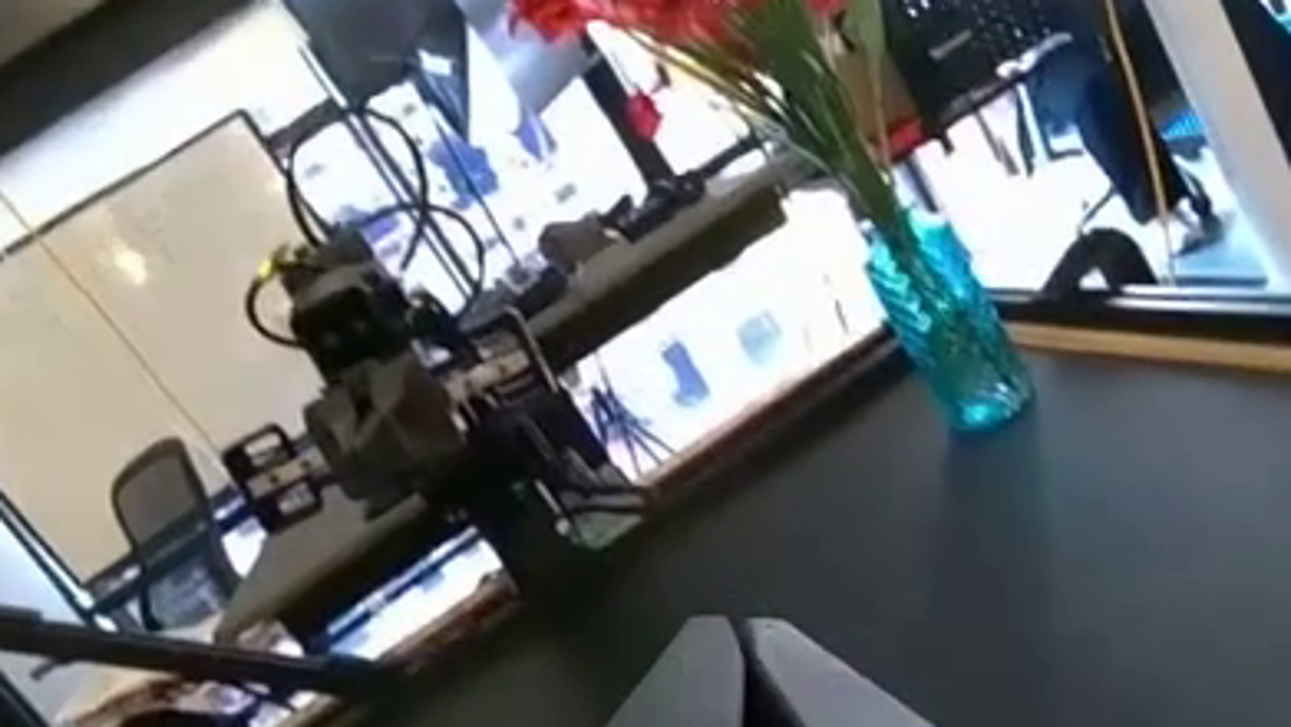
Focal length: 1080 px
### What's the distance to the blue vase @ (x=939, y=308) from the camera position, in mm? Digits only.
603

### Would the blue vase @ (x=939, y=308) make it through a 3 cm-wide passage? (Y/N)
N

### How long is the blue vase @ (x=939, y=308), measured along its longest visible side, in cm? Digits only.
12.3

